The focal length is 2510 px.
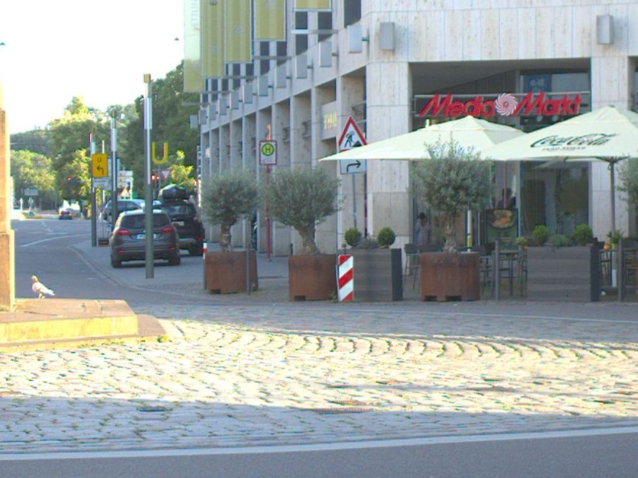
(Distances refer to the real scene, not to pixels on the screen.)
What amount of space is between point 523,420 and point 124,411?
258cm

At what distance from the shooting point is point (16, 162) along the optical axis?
22.6 meters

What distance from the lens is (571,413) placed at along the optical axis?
1667 centimetres

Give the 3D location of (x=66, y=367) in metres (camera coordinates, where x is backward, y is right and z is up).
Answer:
(-19.61, -1.98, -1.00)

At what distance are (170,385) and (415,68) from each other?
1271 inches

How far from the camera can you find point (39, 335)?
2121 centimetres

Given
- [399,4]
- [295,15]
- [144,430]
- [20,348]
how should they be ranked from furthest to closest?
[295,15], [399,4], [20,348], [144,430]

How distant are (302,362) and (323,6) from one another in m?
34.8

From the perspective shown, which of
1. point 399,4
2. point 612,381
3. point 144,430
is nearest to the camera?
point 144,430

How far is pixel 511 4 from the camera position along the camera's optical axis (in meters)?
49.4

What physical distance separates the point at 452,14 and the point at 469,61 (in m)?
1.02

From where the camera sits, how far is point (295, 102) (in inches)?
2733

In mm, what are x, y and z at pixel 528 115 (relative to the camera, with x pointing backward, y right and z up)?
(-49419, 4105, 2403)

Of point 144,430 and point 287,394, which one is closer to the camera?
point 144,430

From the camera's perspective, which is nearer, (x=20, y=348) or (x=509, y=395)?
(x=509, y=395)

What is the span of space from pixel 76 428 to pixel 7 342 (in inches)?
231

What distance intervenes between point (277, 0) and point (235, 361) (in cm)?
4506

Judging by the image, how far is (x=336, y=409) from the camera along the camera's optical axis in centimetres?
1680

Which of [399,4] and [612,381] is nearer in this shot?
[612,381]

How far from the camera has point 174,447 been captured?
1427 centimetres

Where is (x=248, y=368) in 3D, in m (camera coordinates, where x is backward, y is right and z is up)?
(-20.04, -0.56, -1.03)

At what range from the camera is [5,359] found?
66.2ft

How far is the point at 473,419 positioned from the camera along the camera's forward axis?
637 inches
